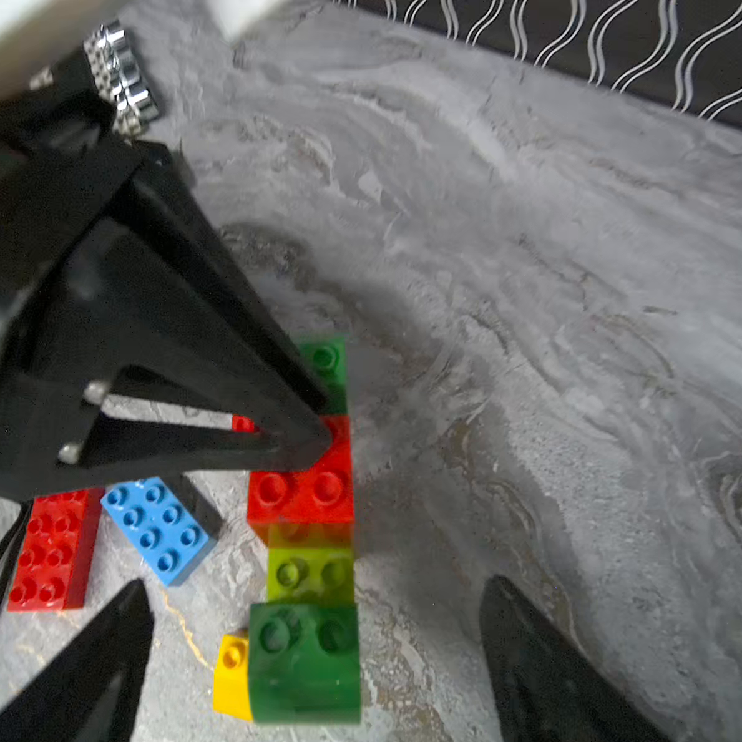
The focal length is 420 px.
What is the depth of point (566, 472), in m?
0.255
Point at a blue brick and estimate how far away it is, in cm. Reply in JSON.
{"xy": [145, 508], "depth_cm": 24.3}
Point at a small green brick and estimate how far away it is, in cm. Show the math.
Position in the image: (303, 666)
Edge pixels: (249, 663), (359, 663)
Apparent size = 359 - 249 = 110 px
True size ≈ 3.0 cm
Distance from the camera = focal length * true size / apparent size = 420 * 3.0 / 110 = 11.5 cm
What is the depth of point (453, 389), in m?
0.283
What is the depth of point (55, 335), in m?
0.073
